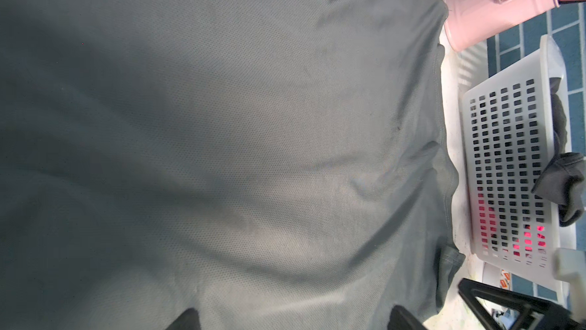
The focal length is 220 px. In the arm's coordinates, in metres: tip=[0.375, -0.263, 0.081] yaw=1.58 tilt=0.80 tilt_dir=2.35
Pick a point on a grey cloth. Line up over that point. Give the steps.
Grey cloth: at (218, 165)
Going straight down, the gripper lands at: (230, 275)
Error right in the picture ≈ -0.009 m
Error up in the picture ≈ 0.067 m
Picture right, in the arm's axes = (cos(yaw), sin(yaw)) = (cos(1.58), sin(1.58)) = (-0.009, 1.000)
Picture up, in the arm's axes = (-sin(yaw), cos(yaw)) = (-1.000, -0.009)
Move = error right × picture right + error up × picture up = -0.009 × (-0.009, 1.000) + 0.067 × (-1.000, -0.009) = (-0.067, -0.010) m
New position = tip + move = (0.375, -0.263) + (-0.067, -0.010) = (0.308, -0.273) m
Length of the move = √((-0.067)² + (-0.010)²) = 0.068 m
Lined up before moving (within 0.02 m)? 0.068 ≥ 0.02, so no
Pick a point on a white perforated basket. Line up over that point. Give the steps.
White perforated basket: at (519, 235)
Going straight down, the gripper lands at: (230, 275)
Error right in the picture ≈ 0.422 m
Error up in the picture ≈ -0.005 m, ignoring height (the point only appears above the landing spot because of the viewpoint)
Picture right, in the arm's axes = (cos(yaw), sin(yaw)) = (cos(1.58), sin(1.58)) = (-0.009, 1.000)
Picture up, in the arm's axes = (-sin(yaw), cos(yaw)) = (-1.000, -0.009)
Move = error right × picture right + error up × picture up = 0.422 × (-0.009, 1.000) + (-0.005) × (-1.000, -0.009) = (0.001, 0.422) m
New position = tip + move = (0.375, -0.263) + (0.001, 0.422) = (0.376, 0.159) m
Length of the move = √(0.001² + 0.422²) = 0.422 m
Lined up before moving (within 0.02 m)? 0.422 ≥ 0.02, so no
